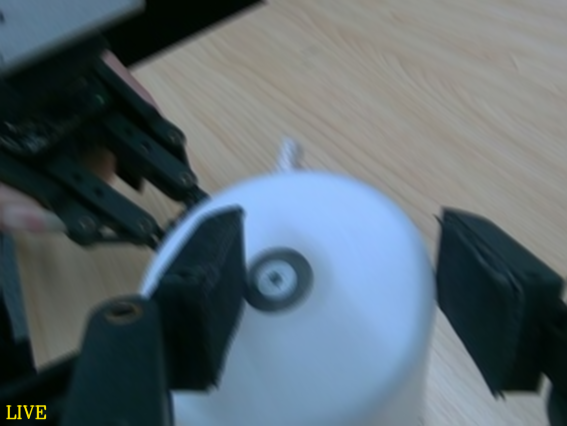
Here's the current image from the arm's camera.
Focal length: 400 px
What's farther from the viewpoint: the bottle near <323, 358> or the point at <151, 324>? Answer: bottle near <323, 358>
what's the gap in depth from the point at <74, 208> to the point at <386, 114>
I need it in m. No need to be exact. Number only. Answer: 0.15
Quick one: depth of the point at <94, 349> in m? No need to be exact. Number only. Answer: 0.06
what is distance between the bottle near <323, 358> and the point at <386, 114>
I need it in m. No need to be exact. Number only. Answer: 0.26
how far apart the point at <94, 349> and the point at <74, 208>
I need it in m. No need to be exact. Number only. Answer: 0.12
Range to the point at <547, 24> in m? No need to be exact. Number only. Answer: 0.34
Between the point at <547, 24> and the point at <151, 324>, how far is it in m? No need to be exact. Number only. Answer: 0.42
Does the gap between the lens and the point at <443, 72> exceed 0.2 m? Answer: yes
